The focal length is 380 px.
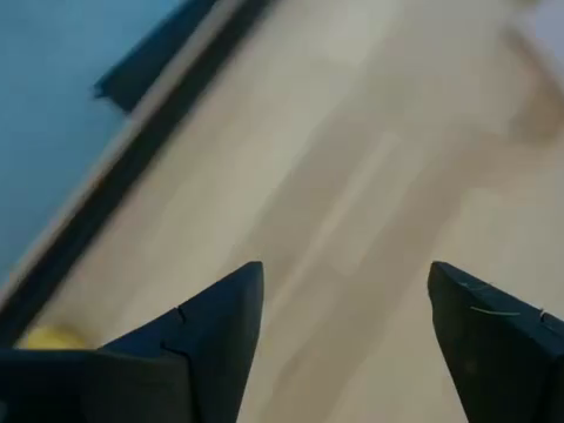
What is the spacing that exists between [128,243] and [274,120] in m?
0.159

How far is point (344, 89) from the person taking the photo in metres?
0.340

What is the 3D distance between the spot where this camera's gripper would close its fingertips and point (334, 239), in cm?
21.5

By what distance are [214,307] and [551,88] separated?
0.400 meters

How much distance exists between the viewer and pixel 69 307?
313 mm

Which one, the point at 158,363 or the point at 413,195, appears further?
the point at 413,195

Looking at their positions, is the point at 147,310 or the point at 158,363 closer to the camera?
the point at 158,363

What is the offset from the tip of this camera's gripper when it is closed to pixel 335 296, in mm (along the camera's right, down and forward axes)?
(26, 51, 207)

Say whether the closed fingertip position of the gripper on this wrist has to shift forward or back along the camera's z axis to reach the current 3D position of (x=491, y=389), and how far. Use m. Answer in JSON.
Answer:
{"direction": "back", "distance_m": 0.036}

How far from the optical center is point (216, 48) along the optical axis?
330mm

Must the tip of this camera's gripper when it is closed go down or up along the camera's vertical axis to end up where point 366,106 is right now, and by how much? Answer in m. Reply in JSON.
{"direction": "up", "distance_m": 0.115}

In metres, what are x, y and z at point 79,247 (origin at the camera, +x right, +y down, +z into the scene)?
(-0.161, 0.029, 0.316)

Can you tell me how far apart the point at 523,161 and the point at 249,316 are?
34.0 cm

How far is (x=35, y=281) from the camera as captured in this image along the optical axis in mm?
307

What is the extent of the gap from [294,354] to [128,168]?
0.202 meters

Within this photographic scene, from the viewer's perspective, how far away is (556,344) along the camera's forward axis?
0.058 metres

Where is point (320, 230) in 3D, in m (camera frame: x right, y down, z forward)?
(0.033, 0.017, 0.322)

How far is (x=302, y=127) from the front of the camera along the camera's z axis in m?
0.335

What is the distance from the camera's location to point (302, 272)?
317 millimetres

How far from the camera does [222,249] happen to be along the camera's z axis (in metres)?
0.320

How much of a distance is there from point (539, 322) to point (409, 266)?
262 millimetres

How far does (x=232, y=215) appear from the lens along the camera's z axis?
324 mm

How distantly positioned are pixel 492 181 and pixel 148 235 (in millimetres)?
303

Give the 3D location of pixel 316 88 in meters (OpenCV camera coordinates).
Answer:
(0.031, -0.110, 0.339)
